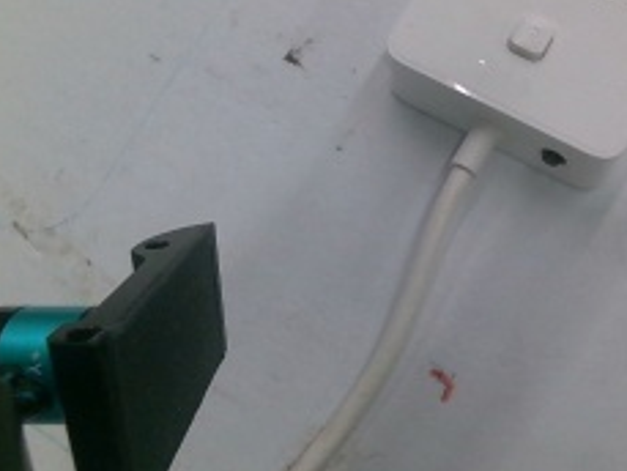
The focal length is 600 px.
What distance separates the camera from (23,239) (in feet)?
0.803

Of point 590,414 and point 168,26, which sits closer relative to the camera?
point 590,414

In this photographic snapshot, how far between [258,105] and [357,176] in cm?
5.0

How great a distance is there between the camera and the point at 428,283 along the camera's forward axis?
0.663 feet

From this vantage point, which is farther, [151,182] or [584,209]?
[151,182]

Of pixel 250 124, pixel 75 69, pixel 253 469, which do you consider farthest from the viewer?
pixel 75 69

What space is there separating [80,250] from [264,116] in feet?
0.285

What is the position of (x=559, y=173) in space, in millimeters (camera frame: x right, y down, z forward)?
(85, -21, 197)

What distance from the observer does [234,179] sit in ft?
0.757

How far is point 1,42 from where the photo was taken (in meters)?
0.271

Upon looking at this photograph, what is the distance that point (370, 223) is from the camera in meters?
0.214

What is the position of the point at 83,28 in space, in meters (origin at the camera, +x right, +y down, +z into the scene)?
(-0.095, -0.086, 0.263)

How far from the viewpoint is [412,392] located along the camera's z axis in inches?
7.74

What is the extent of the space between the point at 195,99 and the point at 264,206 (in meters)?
0.054

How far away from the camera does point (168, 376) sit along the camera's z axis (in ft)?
0.288

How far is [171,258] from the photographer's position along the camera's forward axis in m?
0.094

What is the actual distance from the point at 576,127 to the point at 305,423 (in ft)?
0.431

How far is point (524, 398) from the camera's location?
0.617 feet

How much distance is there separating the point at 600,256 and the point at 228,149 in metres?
0.142

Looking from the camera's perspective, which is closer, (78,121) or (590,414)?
(590,414)

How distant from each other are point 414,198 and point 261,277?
62mm

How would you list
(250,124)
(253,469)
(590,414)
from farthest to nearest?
(250,124), (253,469), (590,414)

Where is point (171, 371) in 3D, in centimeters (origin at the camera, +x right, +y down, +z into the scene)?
(-2.1, 2.0, 8.9)
